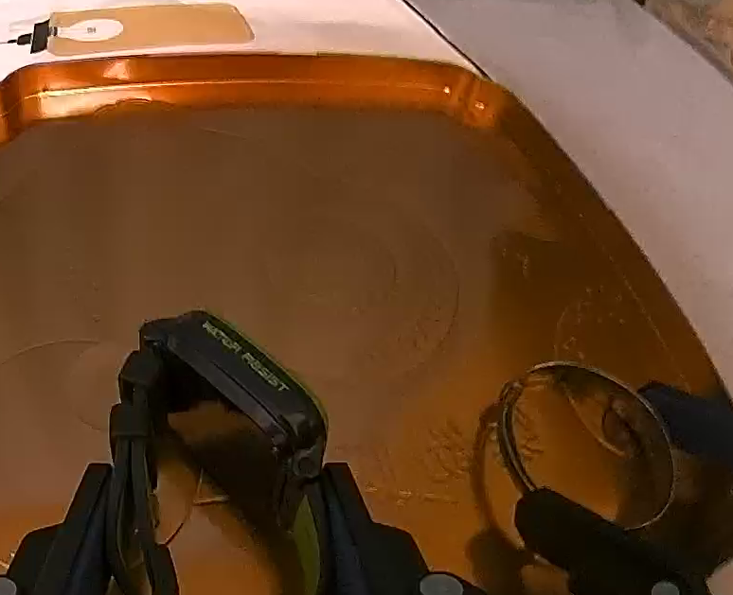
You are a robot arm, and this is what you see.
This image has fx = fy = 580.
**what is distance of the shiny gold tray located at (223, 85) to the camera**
Approximately 24.4 cm

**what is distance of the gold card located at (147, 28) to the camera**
Approximately 27.8 cm

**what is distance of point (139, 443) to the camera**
Approximately 10.4 cm

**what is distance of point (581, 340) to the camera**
Approximately 20.5 cm

